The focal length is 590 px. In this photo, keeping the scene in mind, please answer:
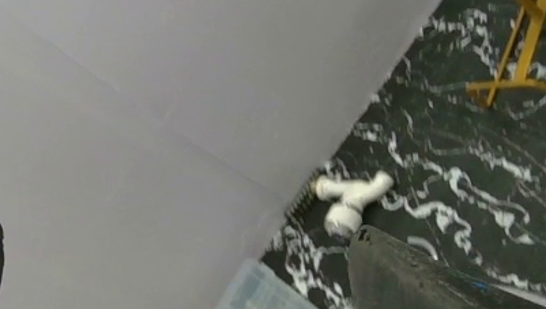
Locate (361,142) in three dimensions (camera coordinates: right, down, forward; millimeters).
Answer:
(107, -15, 762)

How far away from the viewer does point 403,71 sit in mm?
771

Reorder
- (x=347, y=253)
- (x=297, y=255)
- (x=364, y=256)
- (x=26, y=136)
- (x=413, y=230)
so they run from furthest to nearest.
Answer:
(x=297, y=255), (x=347, y=253), (x=413, y=230), (x=26, y=136), (x=364, y=256)

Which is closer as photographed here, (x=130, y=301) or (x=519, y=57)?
(x=519, y=57)

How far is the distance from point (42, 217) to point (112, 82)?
17.4 centimetres

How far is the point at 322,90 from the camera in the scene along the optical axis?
75.5 cm

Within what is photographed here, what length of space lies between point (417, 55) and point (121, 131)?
38.0 centimetres

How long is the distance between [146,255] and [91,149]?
15.9 centimetres

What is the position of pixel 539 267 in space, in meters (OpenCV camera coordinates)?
(0.225, 0.097, 0.540)

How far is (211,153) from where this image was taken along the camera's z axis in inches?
28.00

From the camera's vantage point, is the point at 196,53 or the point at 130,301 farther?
the point at 130,301

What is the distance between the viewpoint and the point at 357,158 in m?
0.754

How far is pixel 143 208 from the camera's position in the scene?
0.694 meters

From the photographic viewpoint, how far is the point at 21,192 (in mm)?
617

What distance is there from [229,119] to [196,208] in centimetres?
12.0

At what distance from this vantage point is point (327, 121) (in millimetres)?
775

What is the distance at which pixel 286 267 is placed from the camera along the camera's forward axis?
75.0cm

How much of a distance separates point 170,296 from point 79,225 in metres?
0.165

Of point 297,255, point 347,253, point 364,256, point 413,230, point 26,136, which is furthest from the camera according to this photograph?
point 297,255

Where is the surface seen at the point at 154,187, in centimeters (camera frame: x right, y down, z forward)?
(-14.2, 3.9, 69.1)

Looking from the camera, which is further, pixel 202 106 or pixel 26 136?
pixel 202 106

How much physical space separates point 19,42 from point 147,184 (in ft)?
0.715

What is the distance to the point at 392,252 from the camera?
0.413 feet
